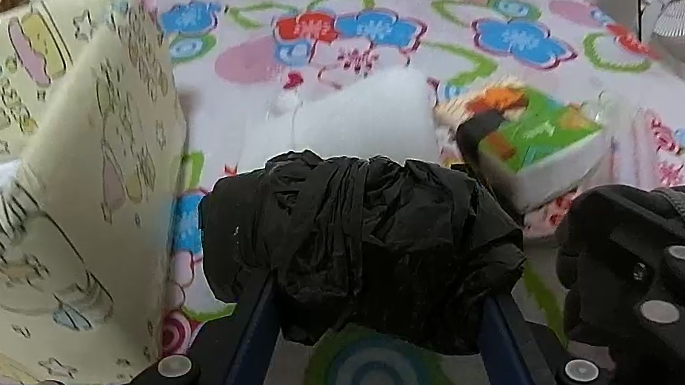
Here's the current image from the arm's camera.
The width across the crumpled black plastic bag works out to 0.044 metres.
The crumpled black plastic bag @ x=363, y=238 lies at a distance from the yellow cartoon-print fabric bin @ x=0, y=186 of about 0.089 metres.
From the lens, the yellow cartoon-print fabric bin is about 0.078 metres away.
